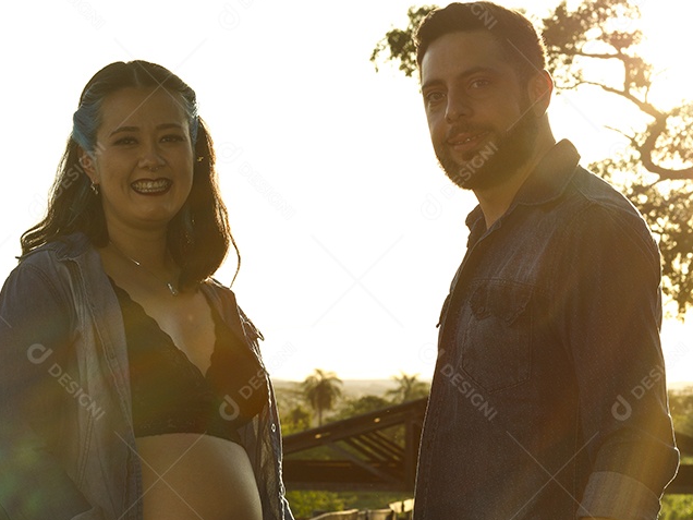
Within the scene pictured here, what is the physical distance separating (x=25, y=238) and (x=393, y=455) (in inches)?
905

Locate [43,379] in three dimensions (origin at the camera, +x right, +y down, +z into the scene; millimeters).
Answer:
(-688, 272, 2777)

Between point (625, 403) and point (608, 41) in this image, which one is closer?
point (625, 403)

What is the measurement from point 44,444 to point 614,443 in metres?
1.25

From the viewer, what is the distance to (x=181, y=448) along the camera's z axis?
3.02 metres

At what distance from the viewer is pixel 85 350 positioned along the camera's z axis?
289 cm

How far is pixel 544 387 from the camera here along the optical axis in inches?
101

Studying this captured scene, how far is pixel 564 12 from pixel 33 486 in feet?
62.8

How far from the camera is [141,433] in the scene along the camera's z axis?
295 cm

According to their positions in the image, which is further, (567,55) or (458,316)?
(567,55)

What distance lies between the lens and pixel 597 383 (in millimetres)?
2441

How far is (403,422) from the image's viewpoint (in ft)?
71.7

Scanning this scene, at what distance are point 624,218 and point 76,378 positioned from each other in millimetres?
1305

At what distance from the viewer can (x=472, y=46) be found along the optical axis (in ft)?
9.32

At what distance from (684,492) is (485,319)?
2590 cm

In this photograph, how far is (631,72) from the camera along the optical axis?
67.8ft

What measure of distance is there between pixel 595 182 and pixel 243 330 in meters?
1.20

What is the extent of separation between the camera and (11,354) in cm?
275

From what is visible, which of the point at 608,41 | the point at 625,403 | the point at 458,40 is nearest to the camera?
the point at 625,403

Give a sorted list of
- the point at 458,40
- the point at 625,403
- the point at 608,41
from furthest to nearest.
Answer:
the point at 608,41 > the point at 458,40 > the point at 625,403

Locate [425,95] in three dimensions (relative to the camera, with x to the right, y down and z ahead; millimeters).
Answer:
(192, -400, 2982)

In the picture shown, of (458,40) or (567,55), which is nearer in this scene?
(458,40)

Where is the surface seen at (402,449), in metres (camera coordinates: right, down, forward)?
(1.17, 3.95, 25.46)
